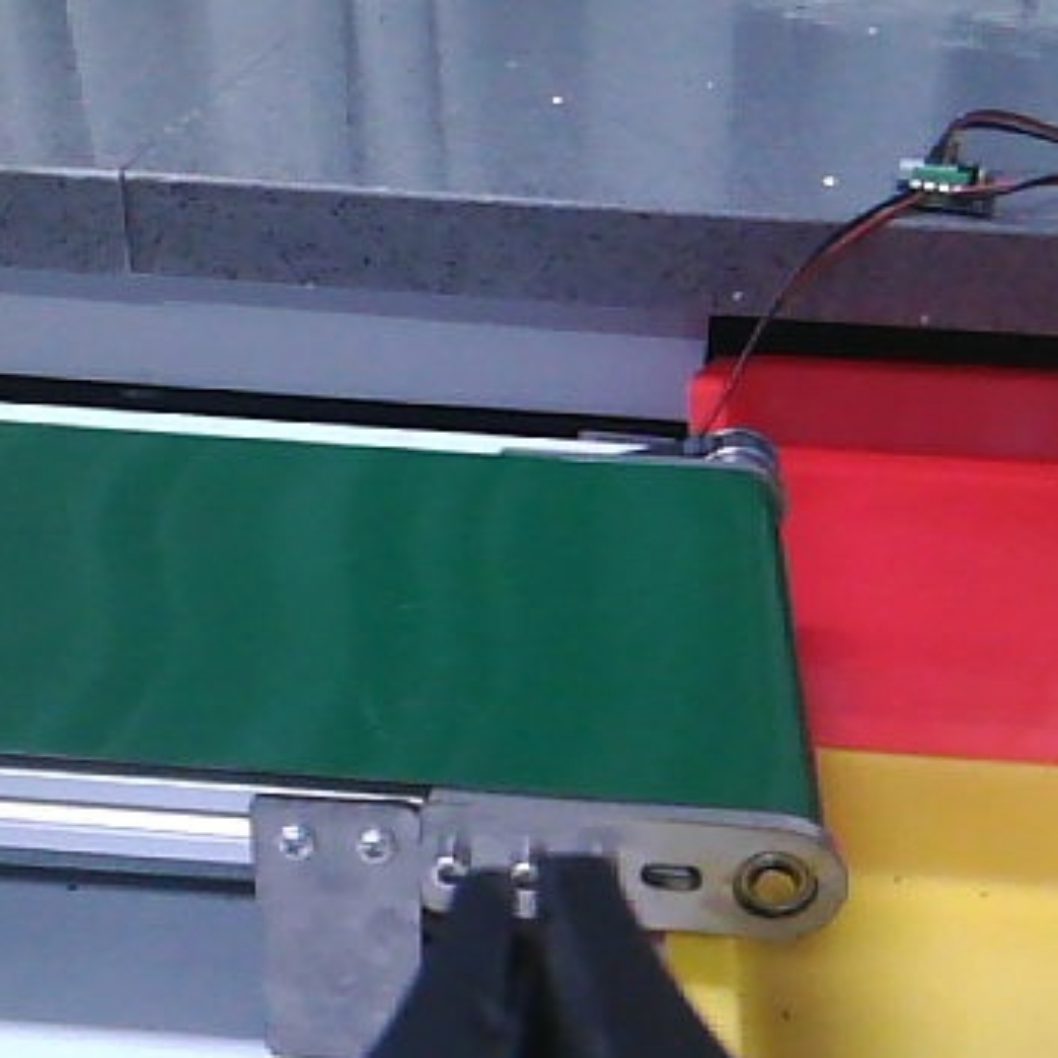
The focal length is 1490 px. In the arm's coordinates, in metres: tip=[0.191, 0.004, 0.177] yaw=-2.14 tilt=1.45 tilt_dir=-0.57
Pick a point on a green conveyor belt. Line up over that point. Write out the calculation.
Green conveyor belt: at (539, 624)
Spot straight below the gripper: below the image
Gap right in the image ≈ 0.002 m
Gap up in the image ≈ 0.212 m
Image right, in the arm's axes = (cos(yaw), sin(yaw)) = (cos(-2.14), sin(-2.14)) = (-0.539, -0.842)
Image up, in the arm's axes = (-sin(yaw), cos(yaw)) = (0.842, -0.539)
Move = gap right * image right + gap up * image up = 0.002 * (-0.539, -0.842) + 0.212 * (0.842, -0.539) = (0.177, -0.116) m
New position = tip + move = (0.191, 0.004) + (0.177, -0.116) = (0.368, -0.112) m
Distance to move = sqrt(0.177^2 + (-0.116)^2) = 0.212 m
Lined up to begin with (within 0.02 m)? 0.212 >= 0.02, so no
